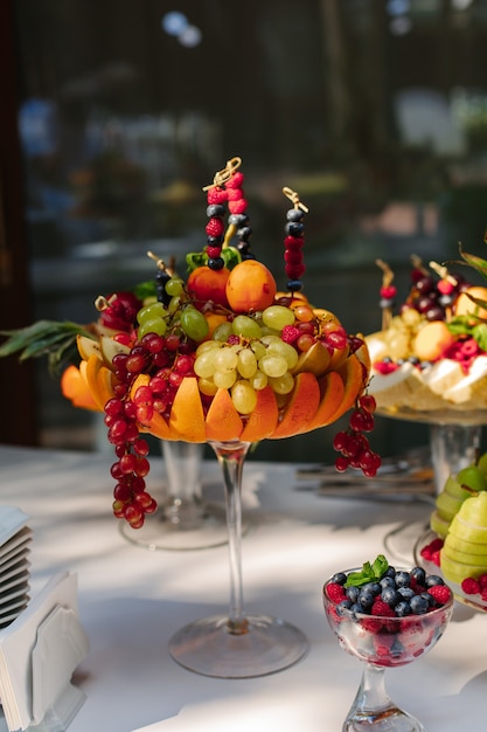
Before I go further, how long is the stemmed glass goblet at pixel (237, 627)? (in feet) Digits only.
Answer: 0.7
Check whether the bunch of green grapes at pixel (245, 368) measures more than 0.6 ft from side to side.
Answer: No
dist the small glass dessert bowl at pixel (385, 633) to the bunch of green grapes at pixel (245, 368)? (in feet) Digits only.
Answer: 0.8
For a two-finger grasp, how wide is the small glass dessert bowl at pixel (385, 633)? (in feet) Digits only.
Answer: 0.3
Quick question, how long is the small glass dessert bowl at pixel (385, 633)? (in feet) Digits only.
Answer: 0.5
